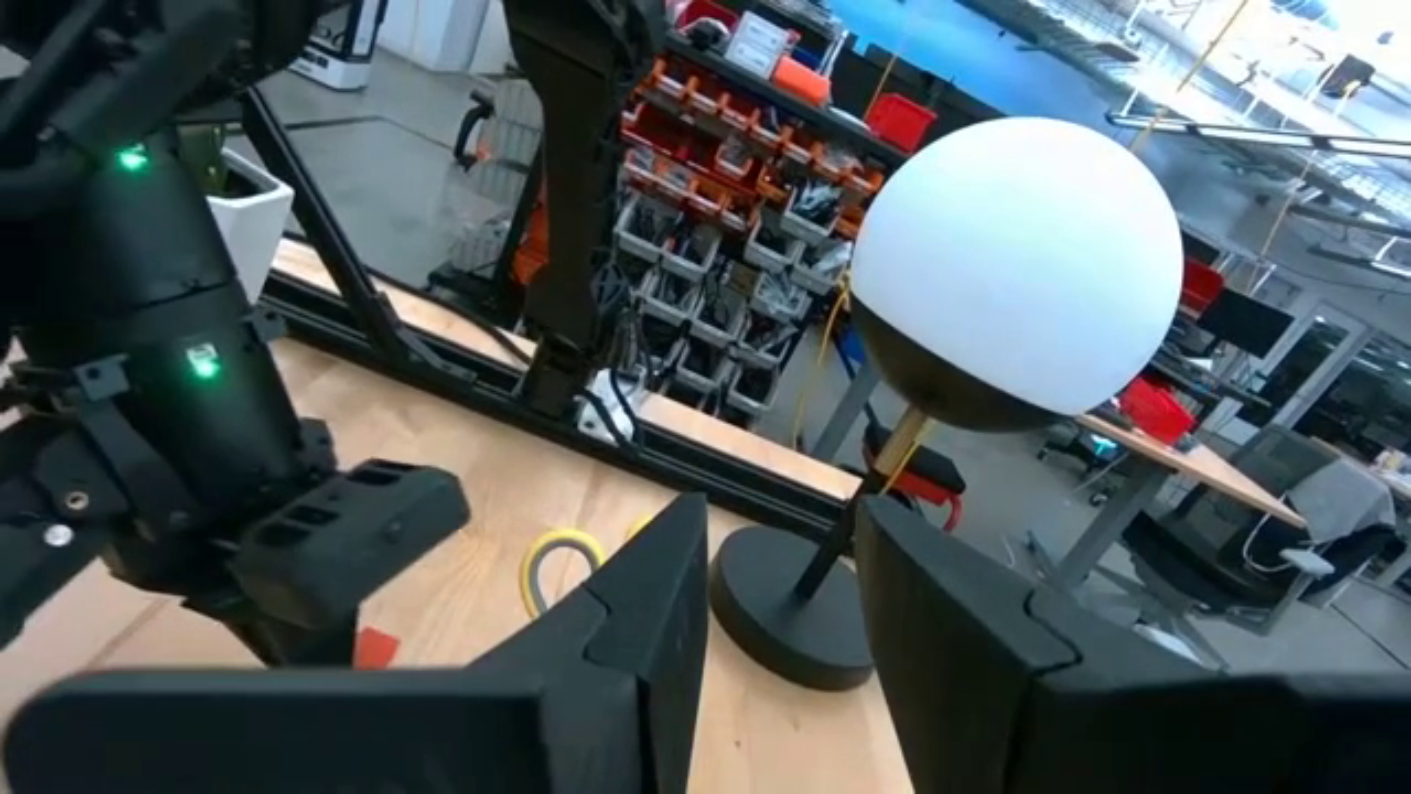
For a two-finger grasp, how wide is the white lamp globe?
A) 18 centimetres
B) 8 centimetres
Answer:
A)
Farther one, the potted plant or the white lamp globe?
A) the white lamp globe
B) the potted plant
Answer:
B)
